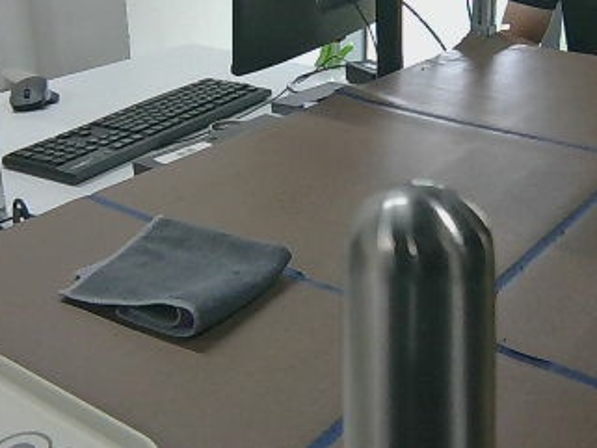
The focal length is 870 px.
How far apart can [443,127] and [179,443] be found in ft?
1.923

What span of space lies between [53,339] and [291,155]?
37.9cm

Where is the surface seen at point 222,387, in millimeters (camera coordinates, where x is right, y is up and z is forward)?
(-47, -101, 554)

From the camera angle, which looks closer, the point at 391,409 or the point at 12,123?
the point at 391,409

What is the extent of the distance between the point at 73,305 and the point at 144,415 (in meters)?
0.150

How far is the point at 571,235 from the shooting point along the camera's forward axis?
28.71 inches

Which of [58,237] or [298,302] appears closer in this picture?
[298,302]

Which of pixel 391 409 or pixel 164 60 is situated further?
pixel 164 60

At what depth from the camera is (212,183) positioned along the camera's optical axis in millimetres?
859

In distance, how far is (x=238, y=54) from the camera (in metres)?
1.093

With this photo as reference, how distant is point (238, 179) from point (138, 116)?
0.526m

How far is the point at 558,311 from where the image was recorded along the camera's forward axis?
2.031 ft

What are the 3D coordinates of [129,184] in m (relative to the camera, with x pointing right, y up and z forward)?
(-0.165, 0.039, 0.863)

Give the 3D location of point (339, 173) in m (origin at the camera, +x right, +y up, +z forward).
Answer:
(0.041, 0.051, 0.869)

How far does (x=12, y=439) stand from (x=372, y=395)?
0.448 meters

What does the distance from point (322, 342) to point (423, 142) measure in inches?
16.14

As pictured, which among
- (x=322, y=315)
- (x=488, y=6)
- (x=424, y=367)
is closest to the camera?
(x=424, y=367)

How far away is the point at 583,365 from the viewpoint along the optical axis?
55.9 centimetres

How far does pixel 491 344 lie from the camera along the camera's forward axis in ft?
0.386

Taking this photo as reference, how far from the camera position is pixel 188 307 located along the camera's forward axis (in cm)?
60.5

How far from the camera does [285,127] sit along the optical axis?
3.304ft

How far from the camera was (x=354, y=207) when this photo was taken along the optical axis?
79.6 centimetres

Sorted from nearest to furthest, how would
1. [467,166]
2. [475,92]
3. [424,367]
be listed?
[424,367]
[467,166]
[475,92]
